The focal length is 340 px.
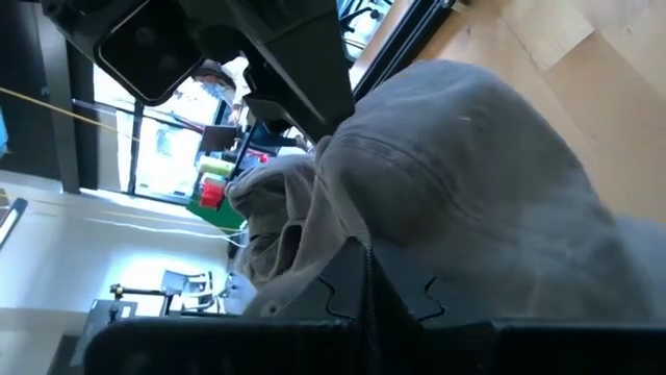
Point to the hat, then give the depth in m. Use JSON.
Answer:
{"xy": [469, 198], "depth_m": 0.128}

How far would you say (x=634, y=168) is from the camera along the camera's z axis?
0.730 feet

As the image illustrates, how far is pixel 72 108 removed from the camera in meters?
3.485

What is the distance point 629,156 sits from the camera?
0.227 meters

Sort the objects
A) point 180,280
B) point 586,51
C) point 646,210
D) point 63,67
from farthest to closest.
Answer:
1. point 180,280
2. point 63,67
3. point 586,51
4. point 646,210

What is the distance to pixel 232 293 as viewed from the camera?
4.810m

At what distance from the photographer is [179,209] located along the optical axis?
4892 millimetres

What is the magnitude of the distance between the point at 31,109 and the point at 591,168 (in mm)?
4583

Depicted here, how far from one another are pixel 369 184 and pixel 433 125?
0.119 ft

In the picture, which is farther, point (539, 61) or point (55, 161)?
point (55, 161)

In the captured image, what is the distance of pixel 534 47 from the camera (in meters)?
0.314

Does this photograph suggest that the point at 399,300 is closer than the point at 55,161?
Yes

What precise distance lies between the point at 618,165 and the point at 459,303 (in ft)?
0.805

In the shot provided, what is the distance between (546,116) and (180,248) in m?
5.362

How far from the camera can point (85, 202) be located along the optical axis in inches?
166.61

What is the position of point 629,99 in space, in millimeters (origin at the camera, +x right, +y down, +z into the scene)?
(206, -64, 235)

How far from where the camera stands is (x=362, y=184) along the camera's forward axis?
0.375 ft

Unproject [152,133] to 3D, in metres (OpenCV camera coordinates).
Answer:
(-2.210, -0.685, 4.032)
